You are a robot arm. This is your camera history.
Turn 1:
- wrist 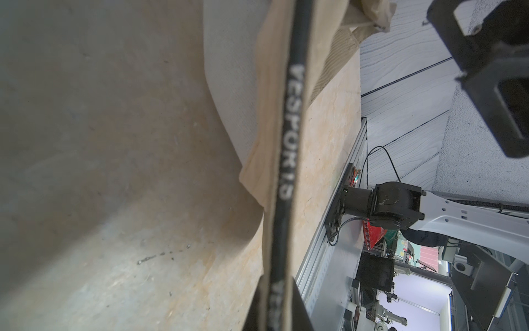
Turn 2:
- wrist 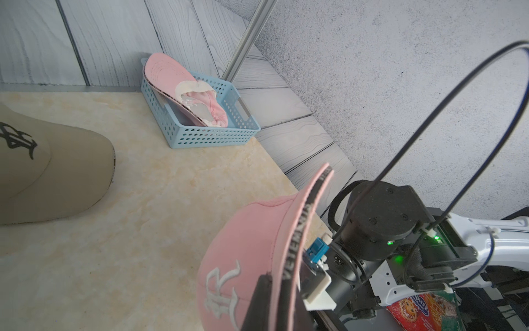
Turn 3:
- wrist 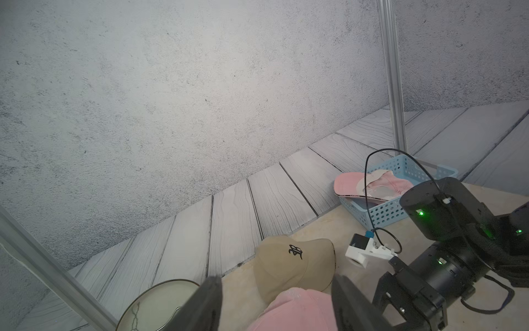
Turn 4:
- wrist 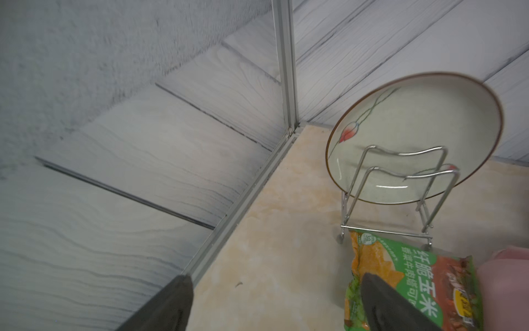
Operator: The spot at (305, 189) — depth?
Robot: Around 14.1 inches.
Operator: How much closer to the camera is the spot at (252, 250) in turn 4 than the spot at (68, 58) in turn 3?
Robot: 5.0 inches.
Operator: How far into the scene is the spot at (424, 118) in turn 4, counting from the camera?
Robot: Around 7.5 inches.
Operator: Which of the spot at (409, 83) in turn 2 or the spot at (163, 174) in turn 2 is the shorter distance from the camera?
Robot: The spot at (163, 174) in turn 2.
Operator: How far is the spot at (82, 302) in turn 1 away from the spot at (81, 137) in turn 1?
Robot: Around 3.0 inches.
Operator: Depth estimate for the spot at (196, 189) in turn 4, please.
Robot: Around 12.8 inches.
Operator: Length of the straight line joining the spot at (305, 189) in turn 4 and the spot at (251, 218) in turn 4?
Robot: Around 4.6 inches.
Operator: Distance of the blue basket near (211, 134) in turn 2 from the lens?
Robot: Around 19.3 inches.
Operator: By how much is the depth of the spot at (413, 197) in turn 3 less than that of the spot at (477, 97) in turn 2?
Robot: 8.5 inches.
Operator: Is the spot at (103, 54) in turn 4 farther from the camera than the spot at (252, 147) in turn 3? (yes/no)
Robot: No.
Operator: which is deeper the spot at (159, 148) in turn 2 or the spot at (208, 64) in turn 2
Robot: The spot at (208, 64) in turn 2.
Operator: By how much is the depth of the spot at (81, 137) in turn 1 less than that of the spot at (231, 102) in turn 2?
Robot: 21.9 inches.
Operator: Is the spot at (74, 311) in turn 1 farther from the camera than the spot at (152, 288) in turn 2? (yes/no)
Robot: No.
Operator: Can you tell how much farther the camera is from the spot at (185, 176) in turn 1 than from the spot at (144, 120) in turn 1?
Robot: Around 0.9 inches.
